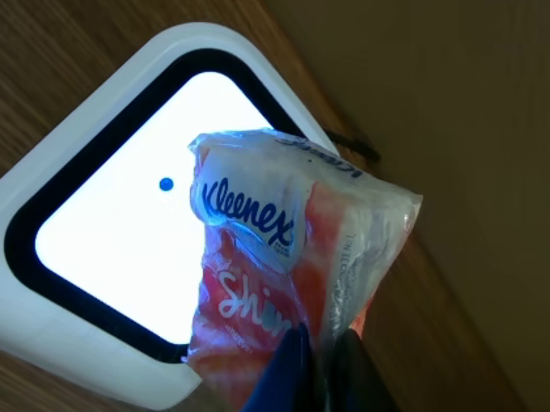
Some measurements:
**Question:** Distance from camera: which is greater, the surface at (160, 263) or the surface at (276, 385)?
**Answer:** The surface at (160, 263)

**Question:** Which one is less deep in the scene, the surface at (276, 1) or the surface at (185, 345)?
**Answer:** The surface at (185, 345)

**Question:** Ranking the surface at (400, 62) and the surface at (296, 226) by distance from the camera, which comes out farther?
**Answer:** The surface at (400, 62)

